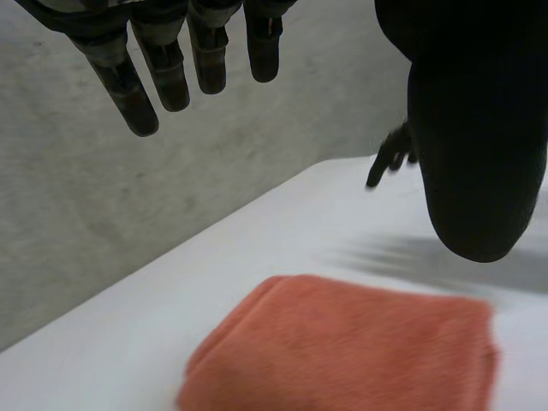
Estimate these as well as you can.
What's the depth to the surface at (x=376, y=206)?
Roughly 577 millimeters
Estimate how far from the lens the surface at (x=32, y=167) is.
Roughly 548 millimeters
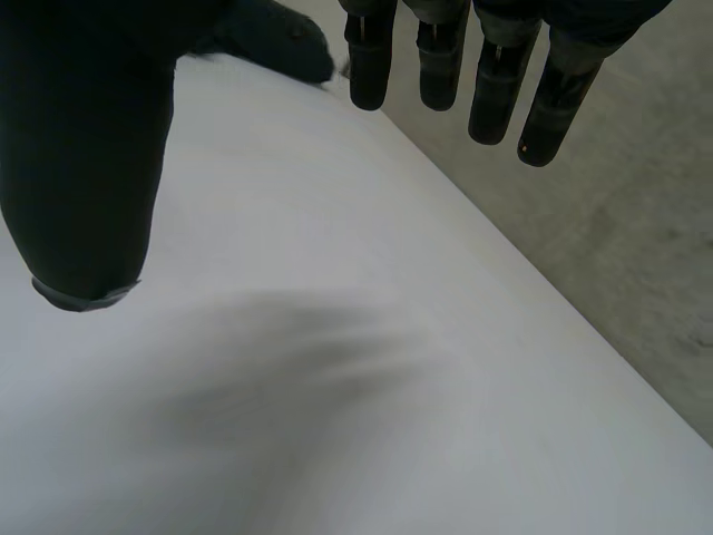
What's the depth to the surface at (x=508, y=356)?
Roughly 377 millimeters
Estimate how far from the lens the surface at (x=430, y=159) is.
Roughly 792 millimeters
